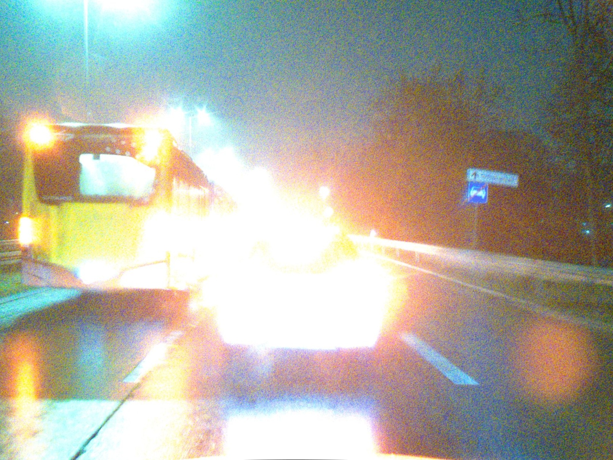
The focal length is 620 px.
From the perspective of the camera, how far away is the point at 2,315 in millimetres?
10102

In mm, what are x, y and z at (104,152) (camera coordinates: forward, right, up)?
(10347, -3409, 1238)

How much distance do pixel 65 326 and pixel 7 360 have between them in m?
2.38

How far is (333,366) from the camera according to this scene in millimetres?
6397

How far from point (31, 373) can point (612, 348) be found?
8812mm

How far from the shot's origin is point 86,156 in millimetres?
10297

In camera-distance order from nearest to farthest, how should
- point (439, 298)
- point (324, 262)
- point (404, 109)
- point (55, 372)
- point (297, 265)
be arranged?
point (297, 265)
point (324, 262)
point (55, 372)
point (439, 298)
point (404, 109)

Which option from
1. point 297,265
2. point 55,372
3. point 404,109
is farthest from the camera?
point 404,109

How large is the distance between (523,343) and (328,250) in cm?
363

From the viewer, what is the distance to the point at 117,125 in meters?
10.3

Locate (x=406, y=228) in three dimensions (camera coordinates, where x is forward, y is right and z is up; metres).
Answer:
(44.43, 7.14, 0.09)

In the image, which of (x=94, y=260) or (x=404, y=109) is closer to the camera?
(x=94, y=260)

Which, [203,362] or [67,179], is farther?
[67,179]

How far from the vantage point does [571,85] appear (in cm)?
2452

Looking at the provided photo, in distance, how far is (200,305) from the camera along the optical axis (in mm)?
11737

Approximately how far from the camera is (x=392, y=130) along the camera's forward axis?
34.4 meters

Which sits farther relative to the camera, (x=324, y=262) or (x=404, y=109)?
(x=404, y=109)

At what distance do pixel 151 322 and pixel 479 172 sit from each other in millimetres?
13098

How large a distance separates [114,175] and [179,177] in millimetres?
1091

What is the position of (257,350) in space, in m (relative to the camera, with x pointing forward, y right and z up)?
(6.15, -0.49, -1.15)

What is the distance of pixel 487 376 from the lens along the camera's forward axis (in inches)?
259

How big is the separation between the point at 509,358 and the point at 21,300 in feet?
29.7

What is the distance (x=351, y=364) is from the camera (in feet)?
20.5
